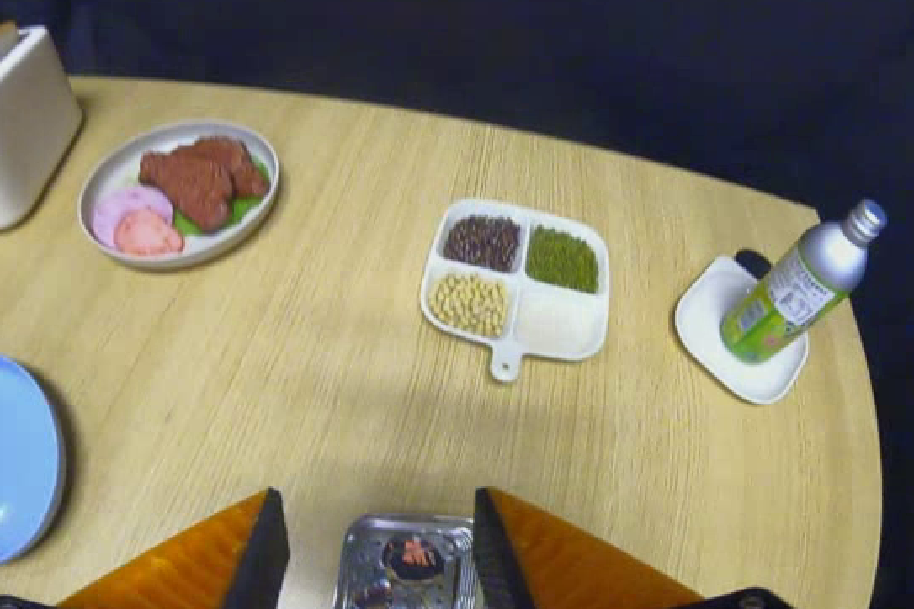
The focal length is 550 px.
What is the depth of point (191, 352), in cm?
40.6
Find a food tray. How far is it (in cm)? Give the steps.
Pixel: (557, 318)
Edges: (422, 274), (608, 315)
Size in the image = sqrt((608 - 422)^2 + (315 - 274)^2) = 190 px
Physical size: about 15.4 cm
Distance from the camera = focal length * physical size / size in the image = 550 * 15.4 / 190 = 44.6 cm
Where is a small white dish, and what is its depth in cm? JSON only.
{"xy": [759, 381], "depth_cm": 37.6}
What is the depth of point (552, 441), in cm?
35.5
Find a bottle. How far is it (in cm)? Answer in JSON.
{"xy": [812, 280], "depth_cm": 29.6}
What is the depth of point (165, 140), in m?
0.56
